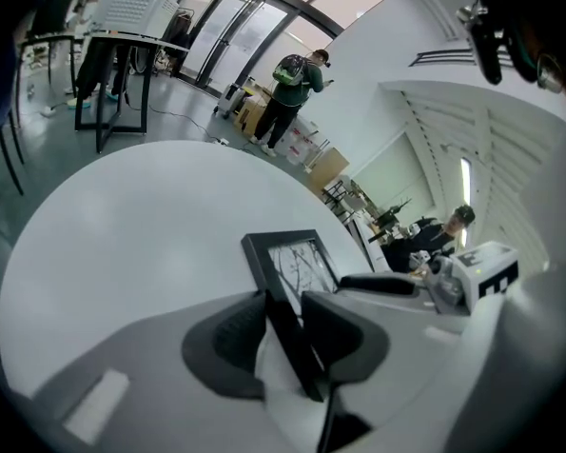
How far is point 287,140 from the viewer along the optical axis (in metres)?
2.334

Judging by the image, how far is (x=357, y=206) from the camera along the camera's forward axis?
2.591 meters

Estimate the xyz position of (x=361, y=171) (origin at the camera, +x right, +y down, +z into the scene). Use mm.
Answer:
(2019, -1399, 3279)

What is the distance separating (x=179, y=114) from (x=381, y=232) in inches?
100.46

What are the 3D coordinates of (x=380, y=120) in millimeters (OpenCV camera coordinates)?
(2143, -2283, 2283)

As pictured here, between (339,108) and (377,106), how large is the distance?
864 millimetres

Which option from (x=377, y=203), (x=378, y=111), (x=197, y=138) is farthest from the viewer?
(x=377, y=203)

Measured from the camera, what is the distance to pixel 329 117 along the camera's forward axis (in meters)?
2.381

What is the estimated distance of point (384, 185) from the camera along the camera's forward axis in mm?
3516

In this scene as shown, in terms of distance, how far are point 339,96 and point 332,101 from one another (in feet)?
0.554

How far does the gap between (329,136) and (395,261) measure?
2.715 metres

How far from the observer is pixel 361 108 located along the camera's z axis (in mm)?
2175

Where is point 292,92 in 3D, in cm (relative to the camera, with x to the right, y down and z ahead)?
(11.9, -164.1, 134.9)

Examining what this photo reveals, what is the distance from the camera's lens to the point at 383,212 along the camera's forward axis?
4.233 m

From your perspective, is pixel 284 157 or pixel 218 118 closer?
pixel 218 118

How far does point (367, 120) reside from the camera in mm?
2332

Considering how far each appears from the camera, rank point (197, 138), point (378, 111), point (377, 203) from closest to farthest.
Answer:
1. point (197, 138)
2. point (378, 111)
3. point (377, 203)

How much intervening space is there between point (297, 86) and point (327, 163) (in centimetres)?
204.1

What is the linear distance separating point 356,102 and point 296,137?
151.9 cm

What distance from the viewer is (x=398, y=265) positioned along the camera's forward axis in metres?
1.175

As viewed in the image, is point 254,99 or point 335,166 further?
point 335,166

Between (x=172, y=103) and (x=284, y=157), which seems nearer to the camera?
(x=172, y=103)

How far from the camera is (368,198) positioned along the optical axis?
389.1 centimetres
